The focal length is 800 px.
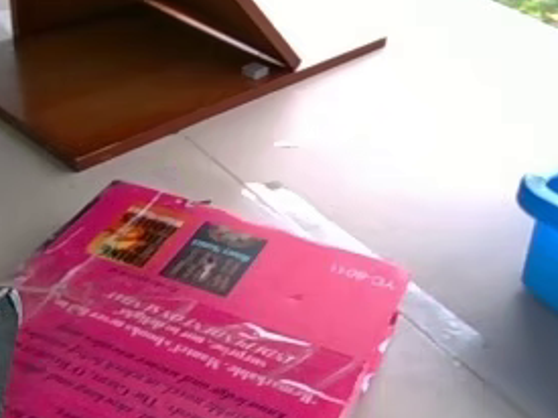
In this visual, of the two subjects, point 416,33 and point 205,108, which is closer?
point 205,108

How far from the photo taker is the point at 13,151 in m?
0.463

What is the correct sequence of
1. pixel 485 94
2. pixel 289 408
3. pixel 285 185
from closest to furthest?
pixel 289 408
pixel 285 185
pixel 485 94

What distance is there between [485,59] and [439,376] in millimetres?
387

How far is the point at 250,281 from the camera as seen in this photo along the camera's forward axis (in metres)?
0.350

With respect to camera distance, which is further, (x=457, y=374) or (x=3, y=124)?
(x=3, y=124)

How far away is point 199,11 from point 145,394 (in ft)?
1.208

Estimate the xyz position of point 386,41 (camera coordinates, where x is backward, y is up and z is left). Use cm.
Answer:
(-67.0, 13.8, -8.8)

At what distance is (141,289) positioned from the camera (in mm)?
338

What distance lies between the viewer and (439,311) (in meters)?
0.378

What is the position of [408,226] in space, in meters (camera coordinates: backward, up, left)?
(-0.439, -0.009, -0.070)

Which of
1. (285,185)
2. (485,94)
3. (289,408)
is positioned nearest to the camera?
(289,408)

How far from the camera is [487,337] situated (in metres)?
0.366

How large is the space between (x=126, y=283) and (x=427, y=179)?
0.218 meters

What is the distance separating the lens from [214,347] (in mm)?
314

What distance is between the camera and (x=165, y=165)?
46.7cm

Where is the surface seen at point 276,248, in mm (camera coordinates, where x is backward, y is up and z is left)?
(-371, -18, 1)

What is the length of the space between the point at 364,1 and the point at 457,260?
398mm

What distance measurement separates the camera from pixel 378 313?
13.43 inches

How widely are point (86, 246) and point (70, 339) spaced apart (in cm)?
6.1

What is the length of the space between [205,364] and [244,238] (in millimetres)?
83

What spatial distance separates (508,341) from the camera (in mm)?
364
